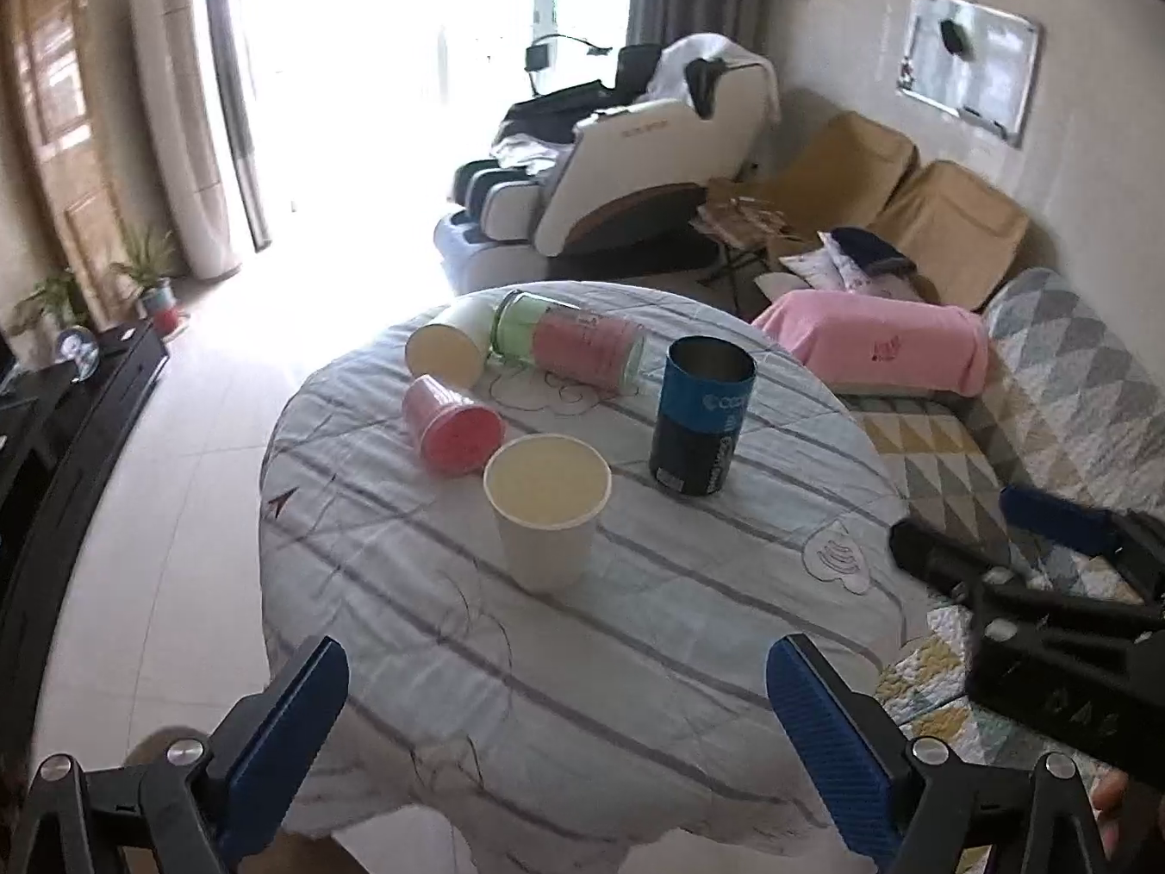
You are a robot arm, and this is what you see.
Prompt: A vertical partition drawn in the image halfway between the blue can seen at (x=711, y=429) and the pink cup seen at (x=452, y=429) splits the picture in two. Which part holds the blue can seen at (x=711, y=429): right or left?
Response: right

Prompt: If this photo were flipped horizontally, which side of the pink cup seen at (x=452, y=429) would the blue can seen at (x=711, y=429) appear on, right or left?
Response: left

